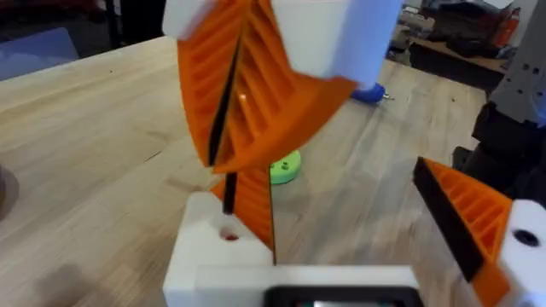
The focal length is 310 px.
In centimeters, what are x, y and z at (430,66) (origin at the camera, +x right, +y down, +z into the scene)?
(74.1, -41.9, 144.0)

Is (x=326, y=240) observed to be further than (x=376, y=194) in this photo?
No

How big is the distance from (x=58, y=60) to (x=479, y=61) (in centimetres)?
198.2

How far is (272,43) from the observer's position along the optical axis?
11.8 centimetres

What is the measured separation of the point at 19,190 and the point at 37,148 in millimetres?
75

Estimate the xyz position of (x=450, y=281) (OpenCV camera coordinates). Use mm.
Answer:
(196, 136, 337)

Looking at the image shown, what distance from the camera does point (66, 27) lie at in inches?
111.68

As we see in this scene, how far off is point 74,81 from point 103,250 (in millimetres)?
370

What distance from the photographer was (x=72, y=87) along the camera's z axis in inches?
20.55

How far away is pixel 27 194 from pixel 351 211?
0.372 m

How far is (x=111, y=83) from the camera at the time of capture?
553mm

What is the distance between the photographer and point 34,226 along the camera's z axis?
30.8 centimetres

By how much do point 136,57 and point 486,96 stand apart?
0.860 meters

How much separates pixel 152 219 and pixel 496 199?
31.0 cm

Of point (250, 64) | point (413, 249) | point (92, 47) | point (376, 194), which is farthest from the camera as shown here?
point (92, 47)

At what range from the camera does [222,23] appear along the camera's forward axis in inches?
5.40

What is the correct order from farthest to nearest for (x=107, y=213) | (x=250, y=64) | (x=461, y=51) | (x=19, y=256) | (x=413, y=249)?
(x=461, y=51)
(x=413, y=249)
(x=107, y=213)
(x=19, y=256)
(x=250, y=64)

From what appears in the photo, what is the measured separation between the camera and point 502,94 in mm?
376

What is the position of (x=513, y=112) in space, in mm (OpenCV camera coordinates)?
(288, -52, 369)

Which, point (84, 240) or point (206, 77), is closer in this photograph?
point (206, 77)

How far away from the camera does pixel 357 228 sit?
0.377 m

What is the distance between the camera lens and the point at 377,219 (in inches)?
15.46

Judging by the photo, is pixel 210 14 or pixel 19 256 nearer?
pixel 210 14
